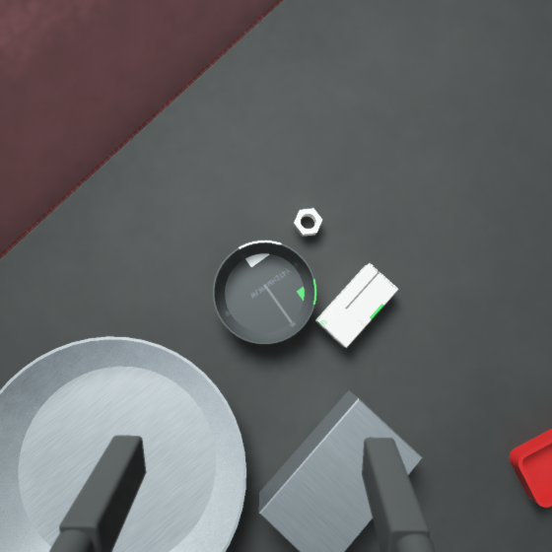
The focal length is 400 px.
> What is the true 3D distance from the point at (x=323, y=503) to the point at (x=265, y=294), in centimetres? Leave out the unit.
15
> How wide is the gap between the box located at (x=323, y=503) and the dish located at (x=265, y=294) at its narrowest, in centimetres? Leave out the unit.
6
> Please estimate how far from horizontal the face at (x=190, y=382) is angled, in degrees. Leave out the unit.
46
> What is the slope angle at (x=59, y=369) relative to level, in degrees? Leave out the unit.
46
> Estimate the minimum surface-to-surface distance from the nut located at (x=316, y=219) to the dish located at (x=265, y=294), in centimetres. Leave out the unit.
2
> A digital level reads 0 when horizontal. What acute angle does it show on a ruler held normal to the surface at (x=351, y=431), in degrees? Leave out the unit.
90
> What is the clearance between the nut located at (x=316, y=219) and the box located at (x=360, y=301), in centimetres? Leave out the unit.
5
